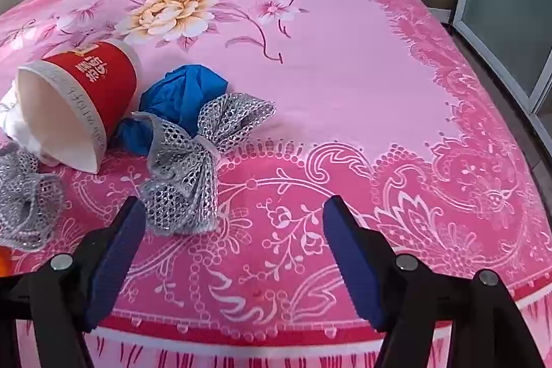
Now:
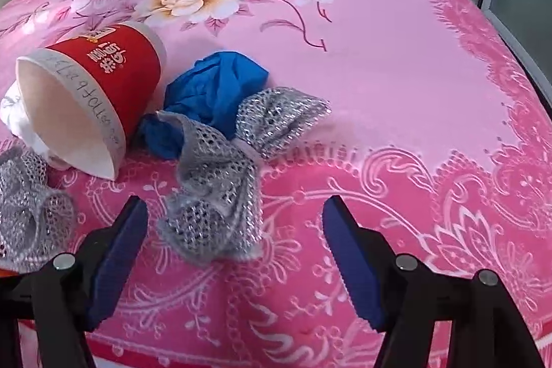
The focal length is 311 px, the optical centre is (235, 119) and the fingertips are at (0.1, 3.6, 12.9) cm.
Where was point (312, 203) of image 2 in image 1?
[263, 188]
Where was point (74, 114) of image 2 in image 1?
[65, 116]
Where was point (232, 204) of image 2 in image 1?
[192, 187]
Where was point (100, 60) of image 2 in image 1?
[86, 71]
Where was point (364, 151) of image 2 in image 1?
[309, 145]
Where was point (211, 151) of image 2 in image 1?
[175, 143]
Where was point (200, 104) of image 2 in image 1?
[168, 109]
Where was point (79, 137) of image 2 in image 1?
[68, 137]
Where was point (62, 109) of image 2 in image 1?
[55, 113]
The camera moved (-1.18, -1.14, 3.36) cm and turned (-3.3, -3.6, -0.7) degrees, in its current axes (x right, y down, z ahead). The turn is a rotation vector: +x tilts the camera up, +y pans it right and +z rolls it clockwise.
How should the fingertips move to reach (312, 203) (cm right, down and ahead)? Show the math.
In image 1: (263, 188)
Lens distortion: small
Without the rotation = (263, 188) rotated by (3.3, 3.6, 0.7) degrees = (282, 170)
Shift in y = 170 - 203 = -33 px
Pixels from centre = 170 - 119 = 51 px
Depth = (focal length * move down - pixels from centre * move ahead) / shift = (311 * (-1.14) - 51 * 3.36) / (-33) = (-354.54 - 171.36) / (-33) = -525.9 / (-33) = 15.9 cm
Right of the camera: about 4.1 cm
Down from the camera: about 4.5 cm
From the fingertips = (right, down, depth) - fingertips = (4.1, 4.5, 15.9) - (0.1, 3.6, 12.9) = (4.0, 0.9, 3.0) cm
Between the fingers? no
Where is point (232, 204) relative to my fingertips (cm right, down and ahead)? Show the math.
In image 1: (192, 187)
Lens distortion: small
Without the rotation = (192, 187) rotated by (3.3, 3.6, 0.7) degrees = (211, 168)
Shift in y = 168 - 204 = -36 px
Pixels from centre = 168 - 119 = 49 px
Depth = (focal length * move down - pixels from centre * move ahead) / shift = (311 * (-1.14) - 49 * 3.36) / (-36) = (-354.54 - 164.64) / (-36) = -519.18 / (-36) = 14.4 cm
Right of the camera: about -0.2 cm
Down from the camera: about 4.1 cm
From the fingertips = (right, down, depth) - fingertips = (-0.2, 4.1, 14.4) - (0.1, 3.6, 12.9) = (-0.3, 0.5, 1.5) cm
Between the fingers? maybe
